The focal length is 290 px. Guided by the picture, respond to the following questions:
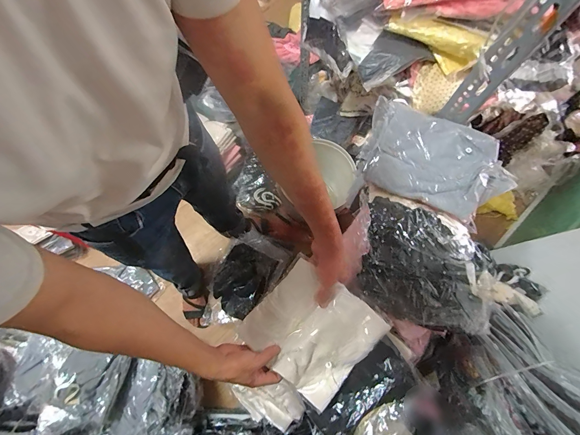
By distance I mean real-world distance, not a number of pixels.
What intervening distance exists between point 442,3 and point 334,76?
72.1 cm

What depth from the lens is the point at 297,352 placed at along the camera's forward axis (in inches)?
21.66

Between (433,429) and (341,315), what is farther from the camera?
(433,429)

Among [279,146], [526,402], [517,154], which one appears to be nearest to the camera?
[279,146]

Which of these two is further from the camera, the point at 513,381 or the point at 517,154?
the point at 517,154

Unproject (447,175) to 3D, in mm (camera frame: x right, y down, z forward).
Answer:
(356, -94, 655)

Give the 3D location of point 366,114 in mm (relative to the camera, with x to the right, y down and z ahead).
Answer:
(326, -441, 1241)

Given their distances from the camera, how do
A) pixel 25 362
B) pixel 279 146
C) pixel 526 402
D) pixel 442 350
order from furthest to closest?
pixel 25 362
pixel 442 350
pixel 526 402
pixel 279 146

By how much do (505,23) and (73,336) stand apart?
93.8 centimetres

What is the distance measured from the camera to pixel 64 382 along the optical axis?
0.853 meters

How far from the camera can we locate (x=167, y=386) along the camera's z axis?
93.9 centimetres

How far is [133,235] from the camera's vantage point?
558 mm

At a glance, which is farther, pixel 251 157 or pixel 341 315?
pixel 251 157

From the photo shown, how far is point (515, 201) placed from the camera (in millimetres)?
1364

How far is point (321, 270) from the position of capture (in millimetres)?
529

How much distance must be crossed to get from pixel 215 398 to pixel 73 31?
127.3 centimetres

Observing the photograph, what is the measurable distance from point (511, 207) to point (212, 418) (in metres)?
1.572

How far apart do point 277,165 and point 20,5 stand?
304 millimetres

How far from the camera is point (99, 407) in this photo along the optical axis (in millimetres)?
859

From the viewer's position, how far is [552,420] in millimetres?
546

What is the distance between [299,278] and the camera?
0.527 m

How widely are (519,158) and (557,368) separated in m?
1.135

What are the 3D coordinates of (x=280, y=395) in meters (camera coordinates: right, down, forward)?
(-0.034, 0.638, 1.042)
